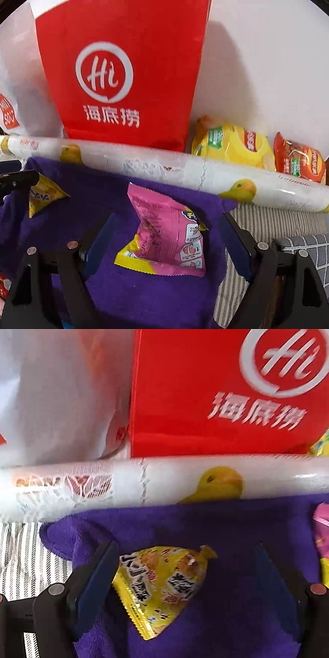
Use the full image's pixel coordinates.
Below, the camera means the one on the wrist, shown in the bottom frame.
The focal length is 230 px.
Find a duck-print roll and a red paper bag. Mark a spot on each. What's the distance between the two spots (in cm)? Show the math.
Duck-print roll: at (153, 482), depth ≈ 16.4 cm
Red paper bag: at (257, 347), depth ≈ 13.4 cm
Offset in the image plane ≈ 12.0 cm
Depth offset = 16.4 − 13.4 = 3.0 cm
Total distance = √(offset in the image plane² + depth offset²) = √(12.0² + 3.0²) = 12.4 cm
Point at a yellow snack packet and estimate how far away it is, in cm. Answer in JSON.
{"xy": [160, 581], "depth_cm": 14.2}
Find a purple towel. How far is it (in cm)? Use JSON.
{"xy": [221, 645], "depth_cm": 15.5}
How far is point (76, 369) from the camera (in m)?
0.13
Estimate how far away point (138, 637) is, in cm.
14.6
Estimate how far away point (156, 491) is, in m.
0.17
